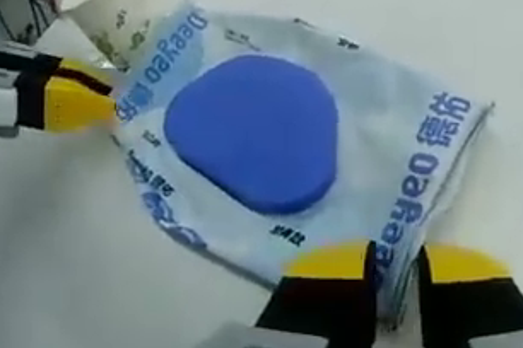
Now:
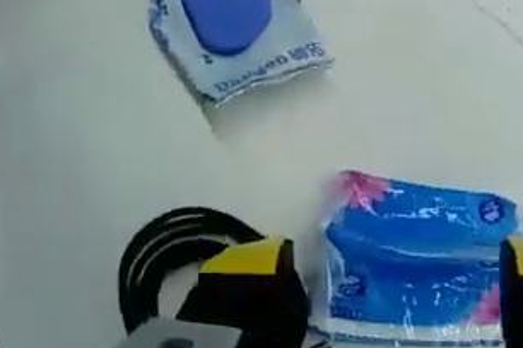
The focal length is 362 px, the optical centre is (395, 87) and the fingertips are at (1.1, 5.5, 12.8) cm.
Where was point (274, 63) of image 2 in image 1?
[417, 180]
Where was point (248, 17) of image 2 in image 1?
[304, 120]
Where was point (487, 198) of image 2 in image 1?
out of view
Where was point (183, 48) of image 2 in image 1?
[234, 236]
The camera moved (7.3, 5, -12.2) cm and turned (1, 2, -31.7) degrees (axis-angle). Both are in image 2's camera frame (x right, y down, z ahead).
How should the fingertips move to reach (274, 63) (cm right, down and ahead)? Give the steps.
In image 1: (417, 180)
Lens distortion: small
With the camera's turn undone = (417, 180) rotated by (-1, -2, 31.7) degrees = (351, 181)
Disparity in y = 181 - 63 = 118 px
Pixels from centre = 181 - 87 = 94 px
Depth = (focal length * move down - pixels from centre * move ahead) / disparity = (362 * 5 - 94 * (-12.2)) / 118 = (1810 - (-1146.8)) / 118 = 2956.8 / 118 = 25.1 cm
Right of the camera ≈ -8.8 cm
Down from the camera ≈ -1.7 cm
Offset = (right, down, depth) - fingertips = (-8.8, -1.7, 25.1) - (1.1, 5.5, 12.8) = (-9.9, -7.2, 12.3) cm
Is that point where the fingertips would close? no
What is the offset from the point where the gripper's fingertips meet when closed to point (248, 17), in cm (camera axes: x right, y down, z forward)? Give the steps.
In image 1: (304, 120)
Lens distortion: too large to triangulate
Estimated depth ≈ 28.2 cm
Right of the camera ≈ -12.4 cm
Down from the camera ≈ -5.9 cm
Offset = (right, down, depth) - fingertips = (-12.4, -5.9, 28.2) - (1.1, 5.5, 12.8) = (-13.5, -11.4, 15.4) cm
Is that point where the fingertips would close? no
